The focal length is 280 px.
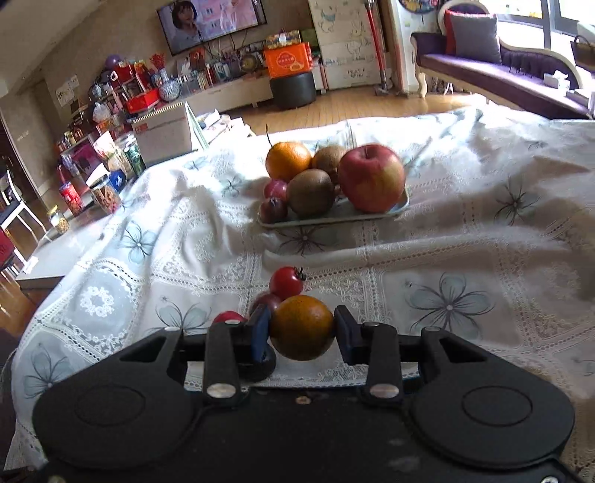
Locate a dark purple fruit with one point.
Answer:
(269, 300)

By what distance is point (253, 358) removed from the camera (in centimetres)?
8.6

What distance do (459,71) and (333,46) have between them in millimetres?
1450

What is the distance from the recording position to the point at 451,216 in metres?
0.287

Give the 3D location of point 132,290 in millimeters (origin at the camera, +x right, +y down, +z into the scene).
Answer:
(-228, 62, 312)

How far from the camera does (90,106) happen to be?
8.639 ft

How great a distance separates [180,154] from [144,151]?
0.606 feet

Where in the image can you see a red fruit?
(229, 317)

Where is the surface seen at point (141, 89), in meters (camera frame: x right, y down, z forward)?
(-2.089, -1.964, 2.686)

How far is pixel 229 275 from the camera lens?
32.6 centimetres

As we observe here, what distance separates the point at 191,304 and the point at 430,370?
0.287 meters

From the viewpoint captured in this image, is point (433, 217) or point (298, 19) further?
point (298, 19)

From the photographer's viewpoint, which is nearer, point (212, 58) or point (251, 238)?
point (251, 238)

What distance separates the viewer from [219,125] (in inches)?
45.93

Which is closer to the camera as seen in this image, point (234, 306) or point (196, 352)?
point (196, 352)

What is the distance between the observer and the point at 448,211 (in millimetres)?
288

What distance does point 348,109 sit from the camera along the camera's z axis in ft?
6.558

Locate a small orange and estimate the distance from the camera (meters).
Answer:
(302, 327), 0.114 meters

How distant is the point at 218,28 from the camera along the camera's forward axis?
7.578 feet

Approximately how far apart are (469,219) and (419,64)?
214.9 cm

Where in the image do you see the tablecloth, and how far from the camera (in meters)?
(465,242), 0.254 meters
